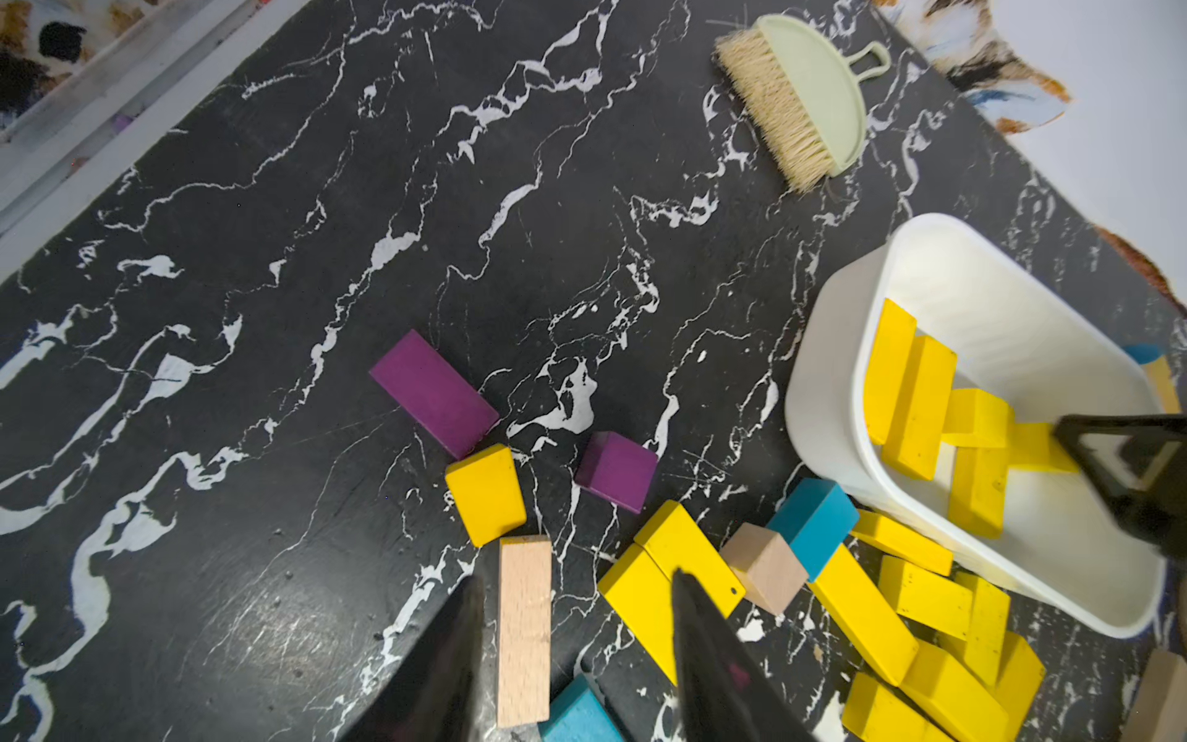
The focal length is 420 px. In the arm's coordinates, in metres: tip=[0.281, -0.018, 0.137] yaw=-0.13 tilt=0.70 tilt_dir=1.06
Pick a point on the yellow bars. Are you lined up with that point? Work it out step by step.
Yellow bars: pixel (860, 616)
Spot straight below the gripper: (511, 514)
Gap right in the picture ≈ 0.205 m
Gap up in the picture ≈ -0.064 m
Picture right, in the arm's axes = (cos(yaw), sin(yaw)) = (cos(-0.13), sin(-0.13)) = (0.992, -0.130)
Picture up, in the arm's axes = (-sin(yaw), cos(yaw)) = (0.130, 0.992)
Move = gap right × picture right + gap up × picture up = 0.205 × (0.992, -0.130) + (-0.064) × (0.130, 0.992) = (0.195, -0.090) m
New position = tip + move = (0.281, -0.018) + (0.195, -0.090) = (0.476, -0.108) m
Length of the move = √(0.195² + (-0.090)²) = 0.215 m
Lined up (within 0.02 m)? 0.215 ≥ 0.02, so no
